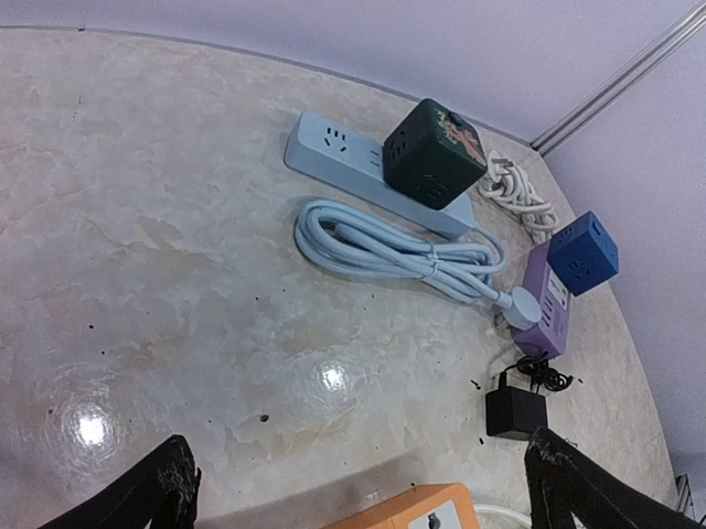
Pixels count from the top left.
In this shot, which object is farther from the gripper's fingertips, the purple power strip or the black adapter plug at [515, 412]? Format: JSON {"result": "purple power strip"}
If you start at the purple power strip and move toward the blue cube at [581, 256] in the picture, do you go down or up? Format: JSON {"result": "up"}
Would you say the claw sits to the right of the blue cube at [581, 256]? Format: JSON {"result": false}
